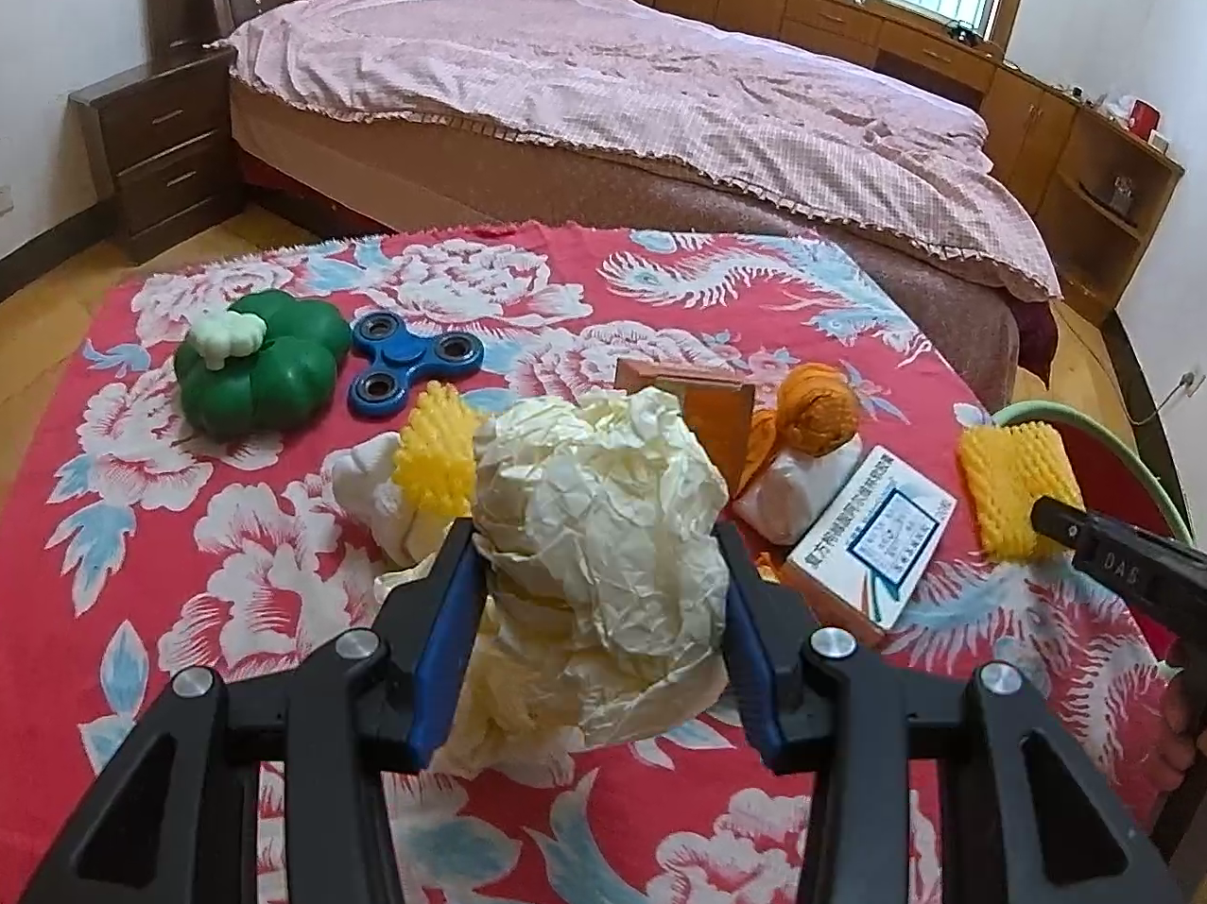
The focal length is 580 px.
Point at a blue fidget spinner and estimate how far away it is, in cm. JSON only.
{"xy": [411, 361], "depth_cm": 27.1}
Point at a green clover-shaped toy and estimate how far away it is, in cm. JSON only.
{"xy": [260, 366], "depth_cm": 22.9}
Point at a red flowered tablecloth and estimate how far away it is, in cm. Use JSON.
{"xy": [232, 592], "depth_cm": 17.6}
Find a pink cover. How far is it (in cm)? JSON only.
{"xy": [610, 82], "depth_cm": 95.2}
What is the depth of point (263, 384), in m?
0.226
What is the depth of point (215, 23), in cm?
121.6
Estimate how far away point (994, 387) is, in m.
0.707
